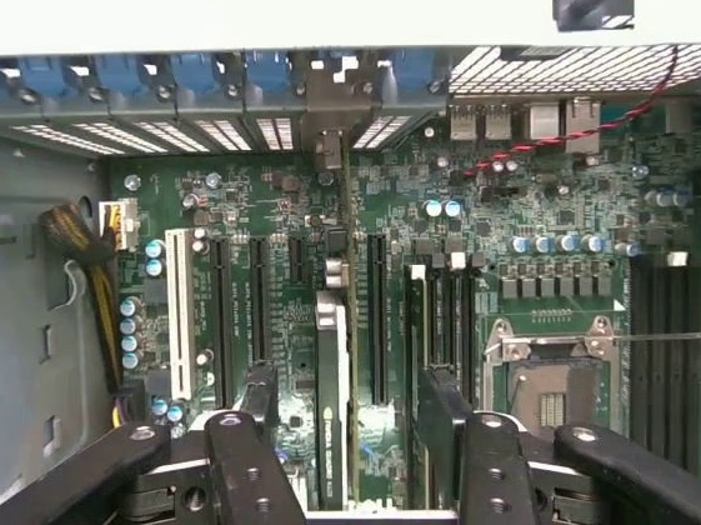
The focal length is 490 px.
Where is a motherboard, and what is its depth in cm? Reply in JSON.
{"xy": [390, 265], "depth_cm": 26.1}
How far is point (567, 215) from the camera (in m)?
0.264
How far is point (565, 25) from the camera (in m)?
0.110
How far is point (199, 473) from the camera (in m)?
0.089
